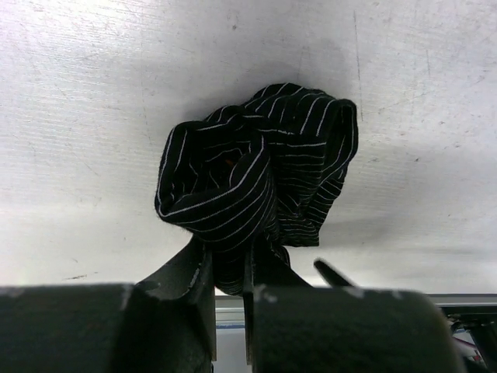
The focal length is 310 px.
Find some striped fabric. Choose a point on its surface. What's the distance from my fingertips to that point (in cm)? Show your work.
Where the fingertips would meet: at (236, 225), depth ≈ 14.9 cm
Striped fabric: at (249, 171), depth ≈ 10.4 cm
Ahead = object depth - fingertip depth = 10.4 - 14.9 = -4.5 cm
Right of the fingertips ≈ 0.6 cm
Down from the fingertips ≈ -2.3 cm
Total distance = √(ahead² + right² + down²) = √((-4.5)² + 0.6² + (-2.3)²) = 5.1 cm
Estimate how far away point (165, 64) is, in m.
0.110
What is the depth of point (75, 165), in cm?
14.4
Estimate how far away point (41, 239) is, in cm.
19.0
